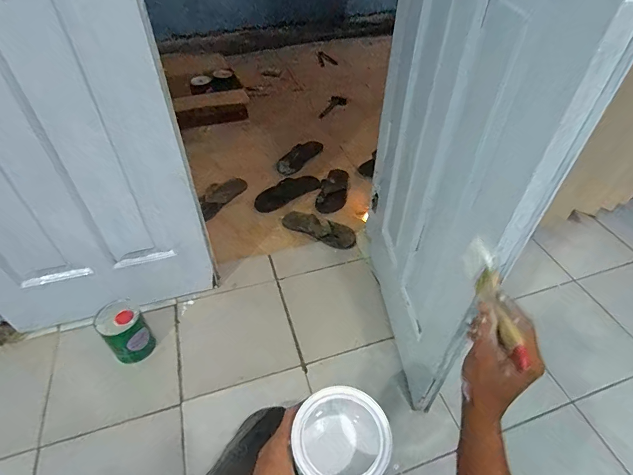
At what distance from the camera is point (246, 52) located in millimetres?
2593

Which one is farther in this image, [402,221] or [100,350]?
[100,350]

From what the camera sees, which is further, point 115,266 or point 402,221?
point 115,266

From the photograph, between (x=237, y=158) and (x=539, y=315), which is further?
(x=237, y=158)

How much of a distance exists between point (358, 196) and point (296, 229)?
30.3cm

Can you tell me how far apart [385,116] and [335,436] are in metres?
0.761

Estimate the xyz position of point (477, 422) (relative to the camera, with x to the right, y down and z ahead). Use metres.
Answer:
(0.183, 0.209, 0.416)

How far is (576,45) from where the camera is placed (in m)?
0.332

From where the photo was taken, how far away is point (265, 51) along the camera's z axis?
2574 mm

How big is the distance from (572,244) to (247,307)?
1.078 m

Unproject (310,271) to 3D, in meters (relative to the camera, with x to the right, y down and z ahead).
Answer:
(-0.017, 0.110, 1.197)

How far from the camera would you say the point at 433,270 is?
0.746 m

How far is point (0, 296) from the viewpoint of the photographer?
0.976 meters

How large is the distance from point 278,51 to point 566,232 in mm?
2062

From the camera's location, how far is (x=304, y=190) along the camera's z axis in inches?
58.13

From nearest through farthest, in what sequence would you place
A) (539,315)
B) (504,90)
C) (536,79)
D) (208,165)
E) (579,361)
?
(536,79), (504,90), (579,361), (539,315), (208,165)

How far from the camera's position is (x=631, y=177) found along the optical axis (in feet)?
3.682

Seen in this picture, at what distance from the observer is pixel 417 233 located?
0.796 metres

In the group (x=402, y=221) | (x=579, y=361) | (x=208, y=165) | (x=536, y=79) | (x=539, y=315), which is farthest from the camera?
(x=208, y=165)

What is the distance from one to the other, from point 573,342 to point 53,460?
4.321 feet

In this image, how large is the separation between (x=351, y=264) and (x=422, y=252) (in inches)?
17.72

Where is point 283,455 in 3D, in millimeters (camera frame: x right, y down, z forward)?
(-35, 239, 411)

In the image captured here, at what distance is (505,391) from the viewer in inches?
16.16
